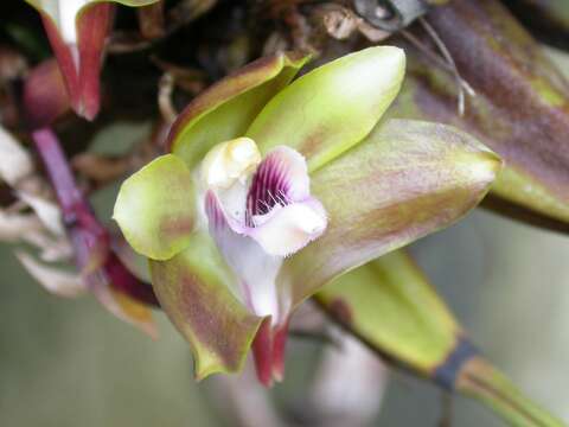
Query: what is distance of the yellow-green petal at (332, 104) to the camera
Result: Approximately 9.3 cm
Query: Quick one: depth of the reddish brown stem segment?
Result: Approximately 10.7 cm
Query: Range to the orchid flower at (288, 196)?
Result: Approximately 9.2 cm
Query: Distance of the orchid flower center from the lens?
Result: Approximately 9.6 cm
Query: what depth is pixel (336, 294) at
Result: Approximately 11.1 cm
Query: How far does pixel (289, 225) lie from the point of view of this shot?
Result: Approximately 9.0 cm
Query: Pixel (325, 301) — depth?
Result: Approximately 11.1 cm
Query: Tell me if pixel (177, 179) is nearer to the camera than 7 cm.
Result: No
